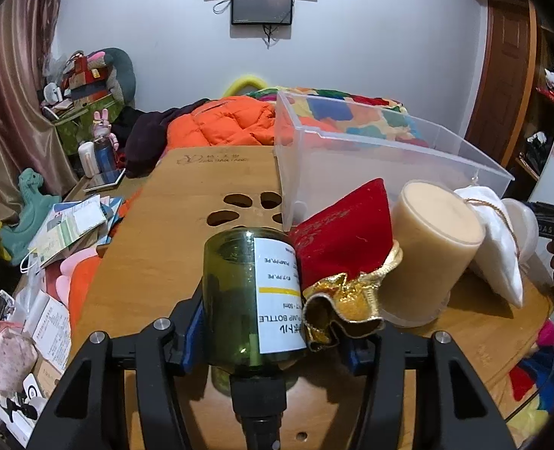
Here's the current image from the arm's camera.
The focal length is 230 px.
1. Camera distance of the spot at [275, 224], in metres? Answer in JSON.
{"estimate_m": 0.178}
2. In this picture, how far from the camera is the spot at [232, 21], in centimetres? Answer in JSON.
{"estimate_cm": 104.3}
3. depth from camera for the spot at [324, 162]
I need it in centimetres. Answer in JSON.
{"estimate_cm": 14.7}
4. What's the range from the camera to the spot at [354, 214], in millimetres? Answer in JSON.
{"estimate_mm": 89}
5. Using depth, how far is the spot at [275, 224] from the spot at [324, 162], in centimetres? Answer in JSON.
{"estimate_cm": 6.0}
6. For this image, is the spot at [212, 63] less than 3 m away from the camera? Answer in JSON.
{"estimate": true}
